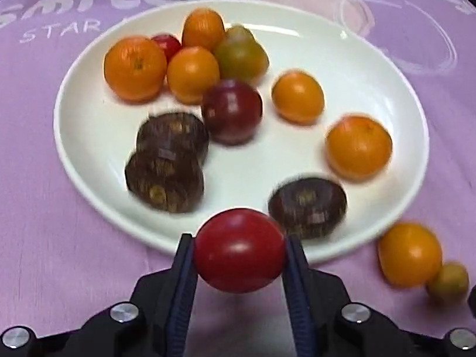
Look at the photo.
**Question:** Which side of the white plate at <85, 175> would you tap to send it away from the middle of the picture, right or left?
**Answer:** Right.

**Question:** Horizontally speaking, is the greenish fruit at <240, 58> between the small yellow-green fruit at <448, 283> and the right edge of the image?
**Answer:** No.

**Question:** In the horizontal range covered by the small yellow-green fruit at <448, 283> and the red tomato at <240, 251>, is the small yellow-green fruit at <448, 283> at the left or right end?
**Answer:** Right.

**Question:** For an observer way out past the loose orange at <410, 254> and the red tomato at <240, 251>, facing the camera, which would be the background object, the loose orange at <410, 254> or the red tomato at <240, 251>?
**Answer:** The red tomato.

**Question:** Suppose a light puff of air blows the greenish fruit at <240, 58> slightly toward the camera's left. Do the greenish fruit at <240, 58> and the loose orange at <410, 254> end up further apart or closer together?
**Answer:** Further apart.

